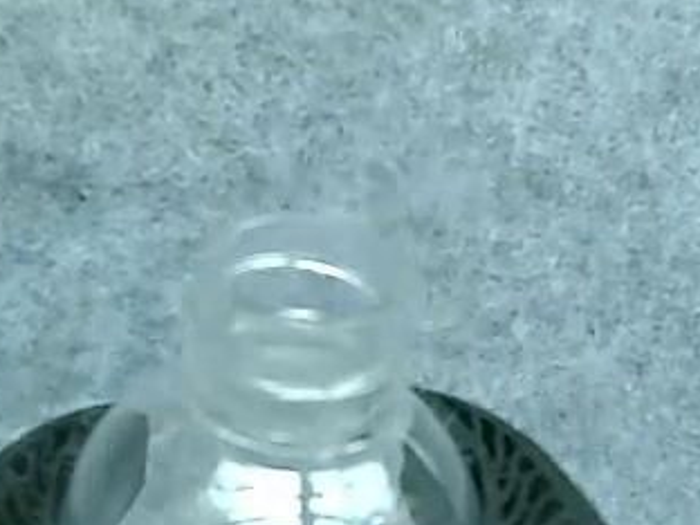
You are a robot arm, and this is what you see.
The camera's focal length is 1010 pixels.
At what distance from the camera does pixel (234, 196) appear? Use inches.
It's about 6.3 in away.

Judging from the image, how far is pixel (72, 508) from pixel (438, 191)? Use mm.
~89 mm

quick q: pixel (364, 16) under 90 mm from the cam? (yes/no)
No

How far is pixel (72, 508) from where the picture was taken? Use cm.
10.2 cm, roughly.

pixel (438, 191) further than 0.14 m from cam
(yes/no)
Yes

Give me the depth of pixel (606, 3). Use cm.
Looks like 18.2 cm.

